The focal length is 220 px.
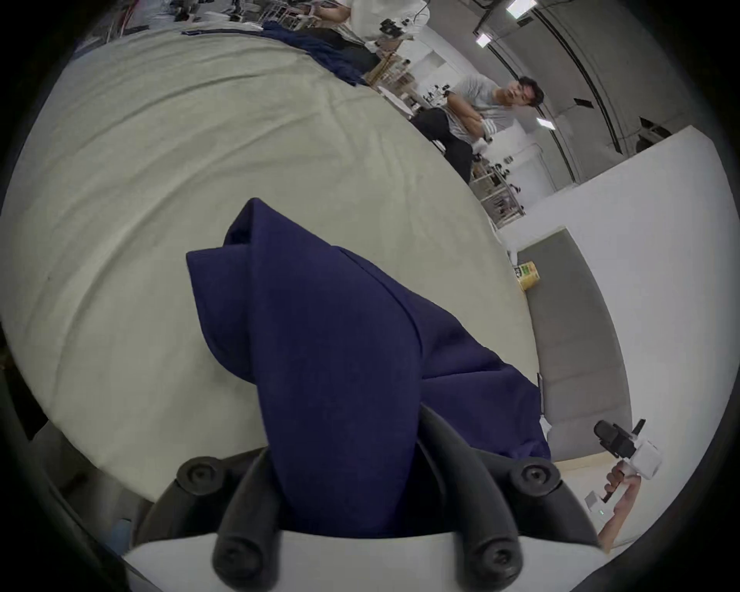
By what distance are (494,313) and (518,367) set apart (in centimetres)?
18.3

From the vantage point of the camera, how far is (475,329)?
340 millimetres

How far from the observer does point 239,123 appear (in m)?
0.166

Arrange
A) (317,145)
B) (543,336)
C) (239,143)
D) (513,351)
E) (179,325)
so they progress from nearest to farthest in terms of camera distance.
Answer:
(179,325), (239,143), (317,145), (513,351), (543,336)

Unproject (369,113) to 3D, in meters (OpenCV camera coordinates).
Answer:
(-0.004, -0.464, 0.429)

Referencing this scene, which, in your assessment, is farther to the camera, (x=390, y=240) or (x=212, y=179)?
(x=390, y=240)

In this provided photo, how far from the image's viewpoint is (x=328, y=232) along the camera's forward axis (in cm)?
19.8

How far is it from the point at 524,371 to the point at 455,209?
0.494 meters

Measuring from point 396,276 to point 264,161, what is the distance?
0.611 ft

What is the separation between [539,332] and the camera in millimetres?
790

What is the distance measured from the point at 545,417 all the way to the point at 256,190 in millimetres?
1030

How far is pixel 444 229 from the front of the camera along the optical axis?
1.312 feet

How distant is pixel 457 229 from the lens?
45.8 centimetres

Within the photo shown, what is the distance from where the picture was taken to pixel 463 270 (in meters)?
0.388

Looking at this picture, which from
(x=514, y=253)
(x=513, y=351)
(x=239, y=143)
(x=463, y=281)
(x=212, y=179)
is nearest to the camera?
(x=212, y=179)

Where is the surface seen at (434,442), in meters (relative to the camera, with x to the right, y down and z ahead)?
(0.020, 0.046, 0.058)

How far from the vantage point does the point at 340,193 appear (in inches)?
9.02

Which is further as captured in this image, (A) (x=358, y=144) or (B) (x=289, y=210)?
(A) (x=358, y=144)

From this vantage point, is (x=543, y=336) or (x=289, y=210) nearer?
(x=289, y=210)

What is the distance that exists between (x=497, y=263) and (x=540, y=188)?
8140mm

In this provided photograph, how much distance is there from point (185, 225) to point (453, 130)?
1530 mm

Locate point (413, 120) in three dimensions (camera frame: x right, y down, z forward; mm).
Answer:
(239, -987, 951)

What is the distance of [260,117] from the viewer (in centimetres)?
18.8
